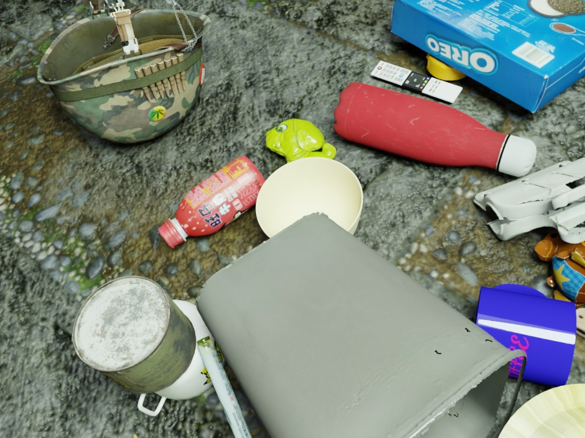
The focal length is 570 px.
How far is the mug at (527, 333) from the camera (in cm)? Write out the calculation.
Edges: (526, 286), (526, 381)
Physical size across the view ≈ 9.2 cm
Size in the image = 381 − 286 = 95 px
Depth = focal length × physical size ÷ size in the image = 570 × 9.2 ÷ 95 = 55.2 cm
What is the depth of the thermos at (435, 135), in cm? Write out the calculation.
Edges: (337, 106), (535, 160)
Physical size across the view ≈ 24.7 cm
Size in the image = √((535 − 337)² + (160 − 106)²) = 205 px
Depth = focal length × physical size ÷ size in the image = 570 × 24.7 ÷ 205 = 68.7 cm
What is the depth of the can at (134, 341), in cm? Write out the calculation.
Edges: (84, 301), (188, 366)
Physical size across the view ≈ 11.5 cm
Size in the image = √((188 − 84)² + (366 − 301)²) = 123 px
Depth = focal length × physical size ÷ size in the image = 570 × 11.5 ÷ 123 = 53.3 cm
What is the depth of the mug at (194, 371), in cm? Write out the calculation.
Edges: (193, 303), (153, 416)
Physical size across the view ≈ 12.5 cm
Size in the image = √((193 − 153)² + (416 − 303)²) = 120 px
Depth = focal length × physical size ÷ size in the image = 570 × 12.5 ÷ 120 = 59.4 cm
